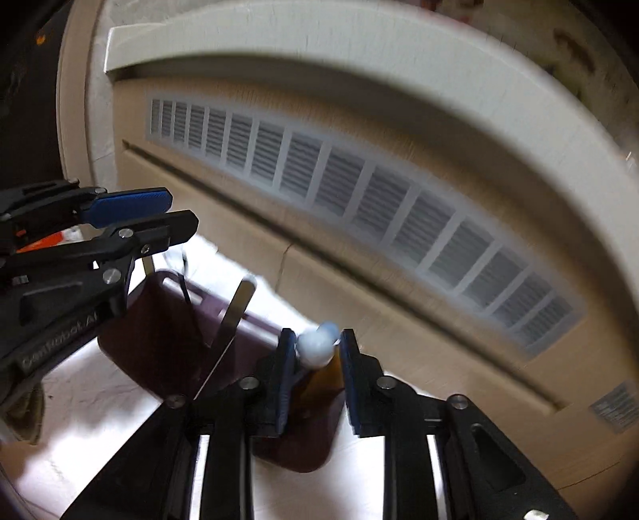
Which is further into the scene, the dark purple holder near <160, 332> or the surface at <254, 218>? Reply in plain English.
Between the surface at <254, 218> and the dark purple holder near <160, 332>, the one that lies farther from the camera is the surface at <254, 218>.
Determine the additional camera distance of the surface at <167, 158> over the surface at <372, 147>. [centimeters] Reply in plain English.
Taking the surface at <372, 147> as the reference, the surface at <167, 158> is farther away by 11.9 centimetres.
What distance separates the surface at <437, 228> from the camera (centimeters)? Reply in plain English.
The distance between the camera and the surface at <437, 228> comes out to 16.8 centimetres.
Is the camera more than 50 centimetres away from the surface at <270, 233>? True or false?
False.
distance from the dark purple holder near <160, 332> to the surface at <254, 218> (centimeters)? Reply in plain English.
The dark purple holder near <160, 332> and the surface at <254, 218> are 16.8 centimetres apart.
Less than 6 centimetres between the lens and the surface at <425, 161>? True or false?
False.
